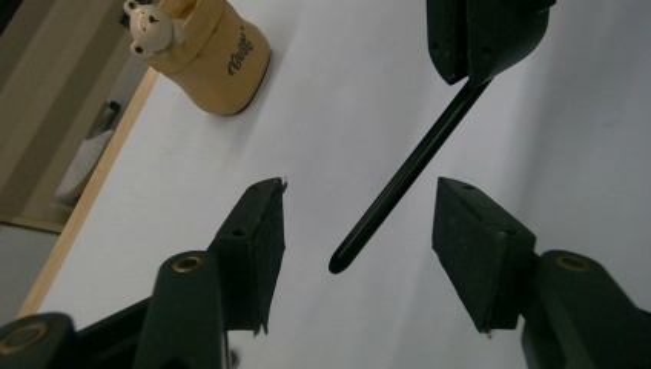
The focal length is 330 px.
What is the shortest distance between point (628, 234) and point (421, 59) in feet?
0.46

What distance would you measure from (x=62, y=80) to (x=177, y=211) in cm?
125.3

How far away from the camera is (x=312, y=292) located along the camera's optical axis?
19.2cm

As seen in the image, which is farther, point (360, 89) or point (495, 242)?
point (360, 89)

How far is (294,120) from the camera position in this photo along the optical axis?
25.1cm

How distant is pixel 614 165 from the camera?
14.0cm

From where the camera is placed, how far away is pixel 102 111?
1.88m

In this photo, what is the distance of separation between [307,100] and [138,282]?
0.679 feet

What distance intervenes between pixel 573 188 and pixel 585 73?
0.195 ft

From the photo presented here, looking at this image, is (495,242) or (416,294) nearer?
(495,242)

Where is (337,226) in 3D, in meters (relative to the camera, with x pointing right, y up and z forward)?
(0.008, -0.026, 0.199)

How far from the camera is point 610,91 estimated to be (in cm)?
15.0

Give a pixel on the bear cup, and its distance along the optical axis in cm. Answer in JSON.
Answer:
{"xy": [208, 53], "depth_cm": 24.2}

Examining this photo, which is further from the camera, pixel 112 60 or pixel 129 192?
pixel 112 60

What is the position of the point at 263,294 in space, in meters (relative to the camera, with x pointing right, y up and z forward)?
(-0.014, -0.026, 0.077)

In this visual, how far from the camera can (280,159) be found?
0.800 feet

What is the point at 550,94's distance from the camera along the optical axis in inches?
6.42

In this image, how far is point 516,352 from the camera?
0.13 metres
